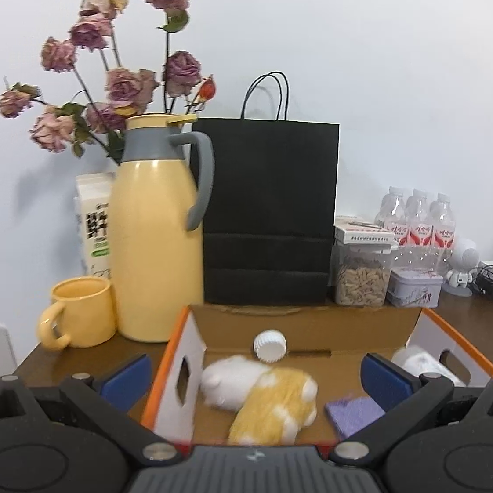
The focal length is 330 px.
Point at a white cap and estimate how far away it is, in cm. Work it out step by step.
Position in the image: (270, 345)
Endpoints: (253, 346), (286, 346)
Apparent span = 286 - 253 = 33 px
True span ≈ 4.2 cm
Distance from the camera = focal length · true span / apparent span = 330 · 4.2 / 33 = 42.0 cm
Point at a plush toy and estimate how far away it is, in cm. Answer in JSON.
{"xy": [259, 395], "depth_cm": 27.2}
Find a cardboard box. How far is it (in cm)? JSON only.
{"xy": [305, 329], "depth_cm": 42.5}
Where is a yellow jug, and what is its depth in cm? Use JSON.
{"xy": [158, 228], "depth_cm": 40.4}
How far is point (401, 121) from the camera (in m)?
0.615
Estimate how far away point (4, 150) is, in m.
0.577
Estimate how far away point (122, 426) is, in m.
0.067
